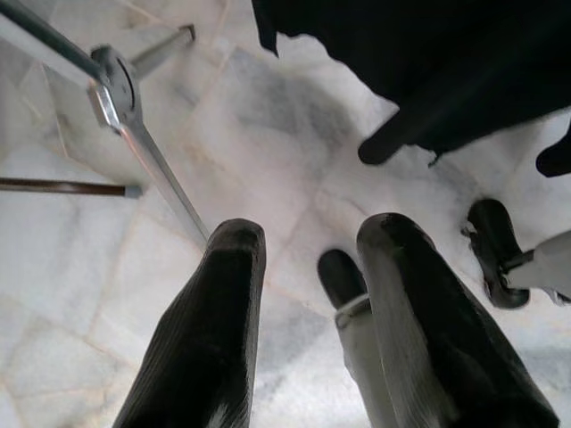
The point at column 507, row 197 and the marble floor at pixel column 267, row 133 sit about 43.7 cm from each other.
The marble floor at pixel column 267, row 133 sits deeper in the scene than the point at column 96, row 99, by 33.4 cm.
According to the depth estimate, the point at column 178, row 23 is 65.7 cm from the camera.
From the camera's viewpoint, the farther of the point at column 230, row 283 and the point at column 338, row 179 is the point at column 338, row 179.
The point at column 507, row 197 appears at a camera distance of 62.9 cm.
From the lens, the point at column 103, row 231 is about 66.2 cm away.
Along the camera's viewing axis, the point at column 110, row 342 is 66.3 cm out.
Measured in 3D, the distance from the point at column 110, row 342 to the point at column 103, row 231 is 20.6 cm.
